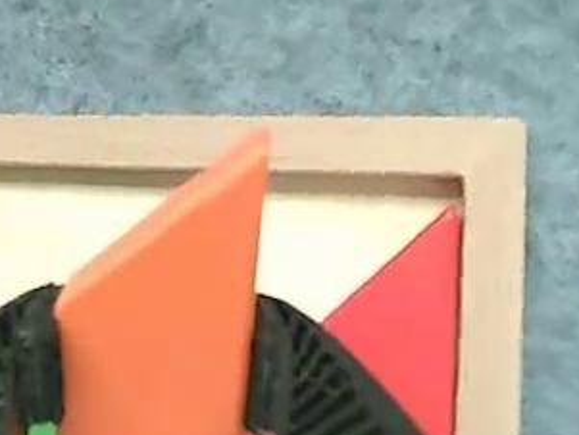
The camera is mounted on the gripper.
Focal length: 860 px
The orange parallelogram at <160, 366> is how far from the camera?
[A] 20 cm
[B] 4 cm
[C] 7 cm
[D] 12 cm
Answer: D
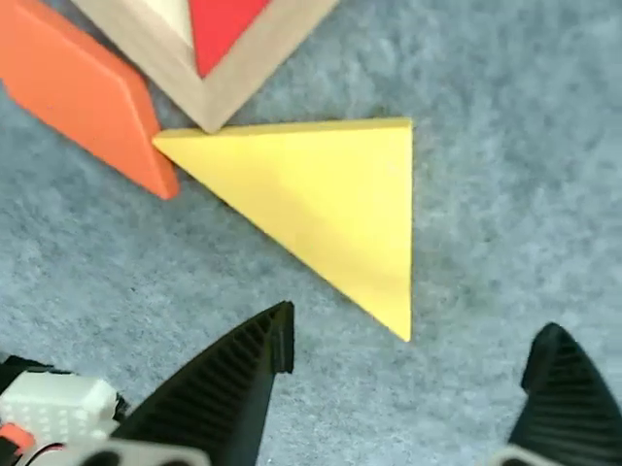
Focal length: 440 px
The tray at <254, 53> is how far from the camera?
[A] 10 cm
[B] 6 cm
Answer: A
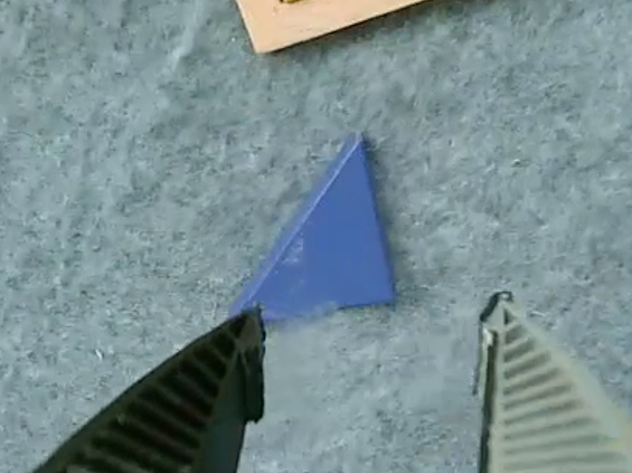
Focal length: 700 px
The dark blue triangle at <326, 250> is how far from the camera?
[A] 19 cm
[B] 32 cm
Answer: A
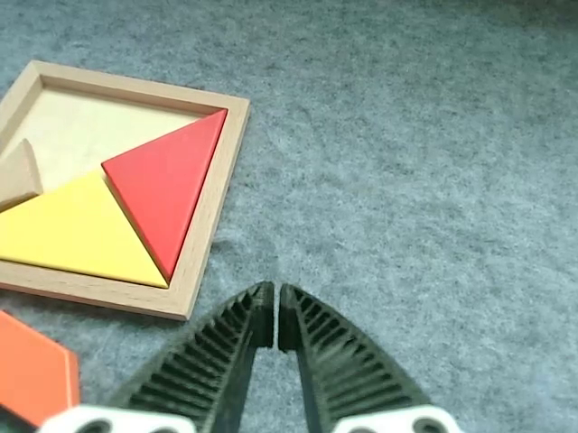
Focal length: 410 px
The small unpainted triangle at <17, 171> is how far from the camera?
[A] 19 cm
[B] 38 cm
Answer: A
